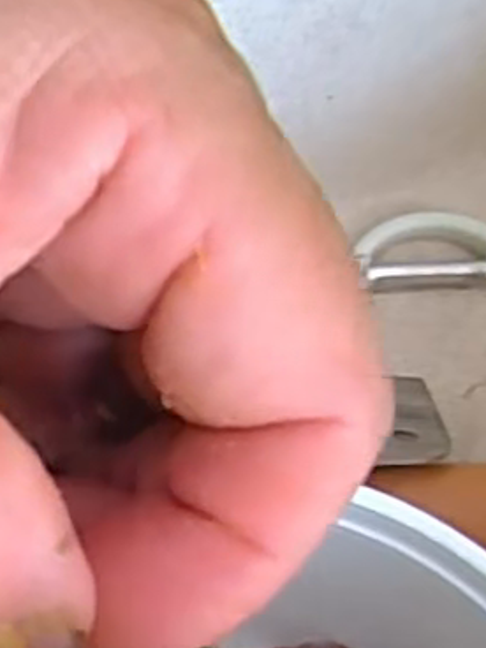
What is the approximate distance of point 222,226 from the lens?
105 millimetres

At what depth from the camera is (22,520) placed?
96 mm

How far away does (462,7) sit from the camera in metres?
0.420

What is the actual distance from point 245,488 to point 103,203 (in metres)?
0.030

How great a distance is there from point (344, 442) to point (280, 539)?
0.44 inches

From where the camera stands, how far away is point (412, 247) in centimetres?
46.9

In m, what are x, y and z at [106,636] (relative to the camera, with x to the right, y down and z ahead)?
(-0.013, 0.030, 0.114)

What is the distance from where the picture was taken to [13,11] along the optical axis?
100 millimetres

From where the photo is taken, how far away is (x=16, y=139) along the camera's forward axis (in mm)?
101

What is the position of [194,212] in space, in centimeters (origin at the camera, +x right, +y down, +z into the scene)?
(-0.4, -1.0, 10.4)

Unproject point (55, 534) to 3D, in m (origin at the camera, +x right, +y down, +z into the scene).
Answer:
(-0.016, 0.018, 0.101)

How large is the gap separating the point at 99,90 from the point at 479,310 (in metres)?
0.385

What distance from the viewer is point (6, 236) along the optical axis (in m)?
0.105

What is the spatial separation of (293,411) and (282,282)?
1.3 cm

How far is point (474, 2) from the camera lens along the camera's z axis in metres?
0.420

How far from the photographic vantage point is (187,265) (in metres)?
0.106
